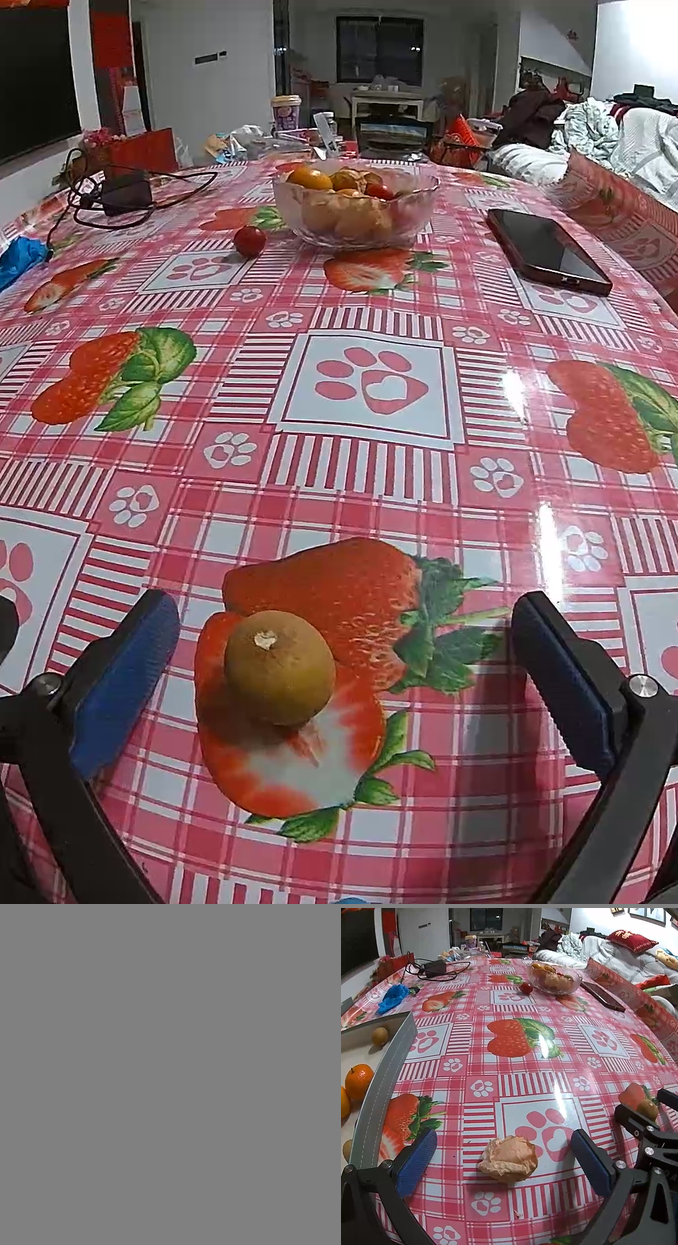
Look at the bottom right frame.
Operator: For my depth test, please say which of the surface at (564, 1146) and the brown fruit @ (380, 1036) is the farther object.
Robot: the brown fruit @ (380, 1036)
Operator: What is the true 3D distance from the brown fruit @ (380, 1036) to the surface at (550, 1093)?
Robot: 0.21 m
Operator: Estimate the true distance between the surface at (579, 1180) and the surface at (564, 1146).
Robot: 0.03 m
